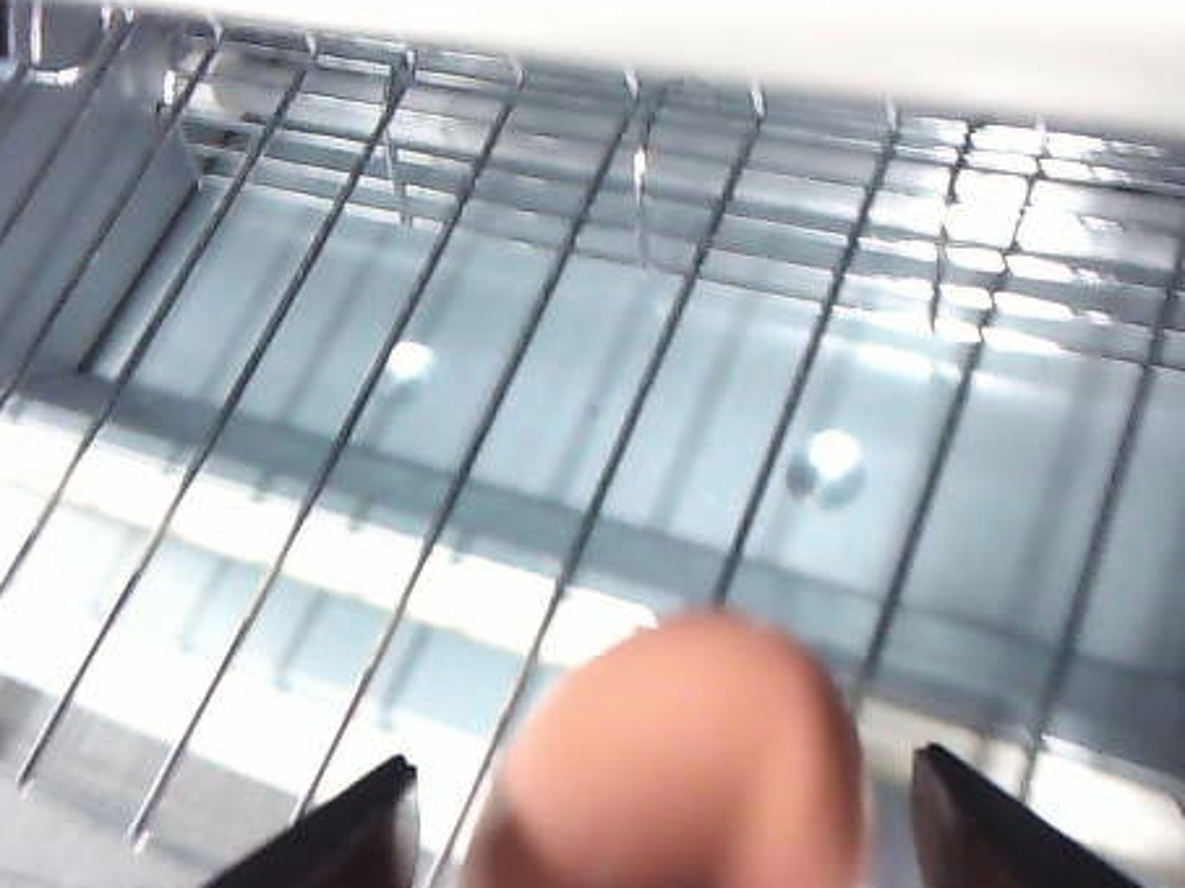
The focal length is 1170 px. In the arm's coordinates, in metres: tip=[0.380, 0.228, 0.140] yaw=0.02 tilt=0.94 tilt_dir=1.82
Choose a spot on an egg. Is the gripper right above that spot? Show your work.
Egg: at (669, 860)
Going straight down, the gripper lands at: (672, 788)
Error right in the image ≈ 0.003 m
Error up in the image ≈ -0.010 m
Image right, in the arm's axes = (cos(yaw), sin(yaw)) = (cos(0.02), sin(0.02)) = (1.000, 0.020)
Image up, in the arm's axes = (-sin(yaw), cos(yaw)) = (-0.020, 1.000)
Move = error right × image right + error up × image up = 0.003 × (1.000, 0.020) + (-0.010) × (-0.020, 1.000) = (0.003, -0.010) m
Target = tip + move = (0.380, 0.228) + (0.003, -0.010) = (0.383, 0.218) m
Length of the move = √(0.003² + (-0.010)²) = 0.010 m
Lined up (within 0.02 m)? 0.010 < 0.02, so yes
